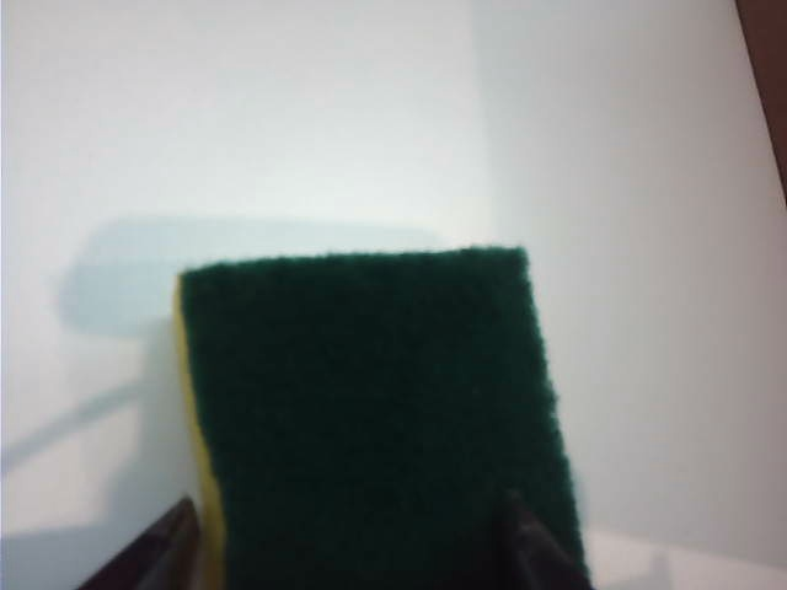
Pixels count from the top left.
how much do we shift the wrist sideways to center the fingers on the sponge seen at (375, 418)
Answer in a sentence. With respect to the gripper tips, the lateral displacement of the sponge seen at (375, 418) is 4 millimeters right.
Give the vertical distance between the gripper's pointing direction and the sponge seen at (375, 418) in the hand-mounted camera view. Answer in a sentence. Relative to where the jaws point in the wrist view, the sponge seen at (375, 418) is 14 millimeters up.
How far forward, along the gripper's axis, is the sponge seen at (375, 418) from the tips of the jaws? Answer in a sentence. For the fingertips to be even with the sponge seen at (375, 418), the arm must advance 9 millimeters.
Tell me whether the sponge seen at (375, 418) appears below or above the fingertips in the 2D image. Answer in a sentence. The sponge seen at (375, 418) appears above the fingertips in the 2D image.
